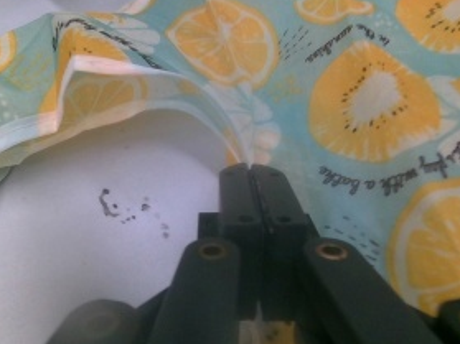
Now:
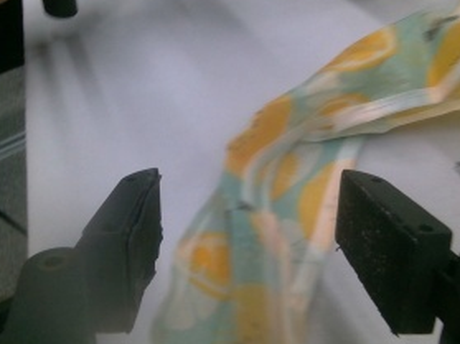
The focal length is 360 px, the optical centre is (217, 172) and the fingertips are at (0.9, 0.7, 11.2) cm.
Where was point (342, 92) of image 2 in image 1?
out of view
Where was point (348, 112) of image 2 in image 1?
out of view
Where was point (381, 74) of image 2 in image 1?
out of view
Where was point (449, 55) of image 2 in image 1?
[60, 70]
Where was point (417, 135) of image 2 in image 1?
[68, 160]
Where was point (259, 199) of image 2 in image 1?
out of view
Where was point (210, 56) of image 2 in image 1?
out of view
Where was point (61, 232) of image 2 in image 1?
out of view
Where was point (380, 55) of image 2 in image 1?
out of view
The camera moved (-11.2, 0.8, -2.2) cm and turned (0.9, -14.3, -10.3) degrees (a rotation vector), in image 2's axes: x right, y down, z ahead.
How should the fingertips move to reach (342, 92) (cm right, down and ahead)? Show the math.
In image 1: out of view, so can't triangulate
Estimated depth: about 15.6 cm
Right of the camera = (x - centre x) * depth / focal length = (342 - 217) * 15.6 / 360 = 5.4 cm
Down from the camera = (y - centre y) * depth / focal length = (92 - 172) * 15.6 / 360 = -3.5 cm
Offset = (right, down, depth) - fingertips = (5.4, -3.5, 15.6) - (0.9, 0.7, 11.2) = (4.5, -4.2, 4.4) cm
Between the fingers? no
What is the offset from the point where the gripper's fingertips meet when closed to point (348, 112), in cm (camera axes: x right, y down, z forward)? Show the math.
In image 1: out of view, so can't triangulate
Estimated depth: about 16.0 cm
Right of the camera = (x - centre x) * depth / focal length = (348 - 217) * 16.0 / 360 = 5.8 cm
Down from the camera = (y - centre y) * depth / focal length = (112 - 172) * 16.0 / 360 = -2.7 cm
Offset = (right, down, depth) - fingertips = (5.8, -2.7, 16.0) - (0.9, 0.7, 11.2) = (4.9, -3.4, 4.8) cm
Between the fingers? no
